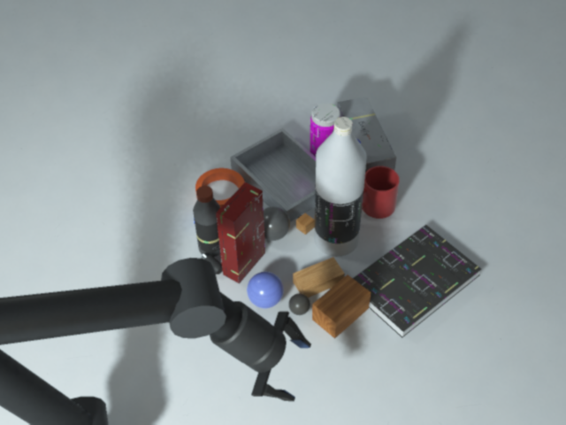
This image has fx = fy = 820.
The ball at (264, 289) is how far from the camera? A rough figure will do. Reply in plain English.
I'd estimate 1.5 m.
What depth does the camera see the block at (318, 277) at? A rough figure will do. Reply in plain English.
Roughly 1.5 m.
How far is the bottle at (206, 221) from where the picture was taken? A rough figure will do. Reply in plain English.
Somewhere near 1.5 m.
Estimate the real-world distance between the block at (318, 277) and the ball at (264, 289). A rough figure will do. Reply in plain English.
Approximately 0.1 m.
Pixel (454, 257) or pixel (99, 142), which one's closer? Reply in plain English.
Pixel (454, 257) is the nearer one.
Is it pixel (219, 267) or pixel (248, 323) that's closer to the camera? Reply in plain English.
It looks like pixel (248, 323) is nearer.
